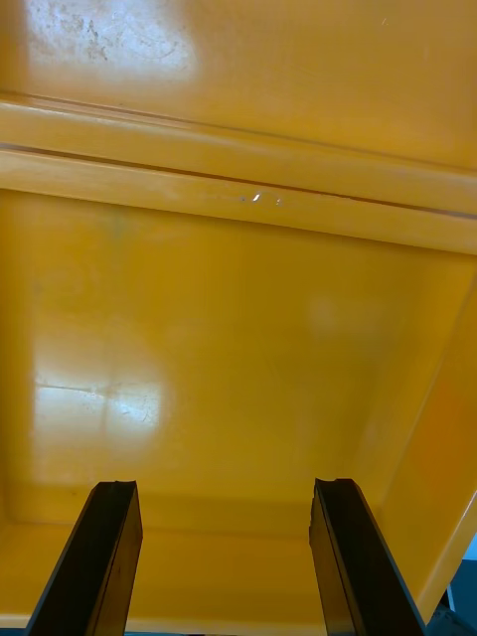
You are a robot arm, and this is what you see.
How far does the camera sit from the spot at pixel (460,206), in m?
0.163
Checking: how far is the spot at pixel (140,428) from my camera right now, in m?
0.278
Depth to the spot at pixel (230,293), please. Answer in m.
0.241
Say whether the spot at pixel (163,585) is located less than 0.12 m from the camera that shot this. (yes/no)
no
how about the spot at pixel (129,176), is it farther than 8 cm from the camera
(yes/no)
yes
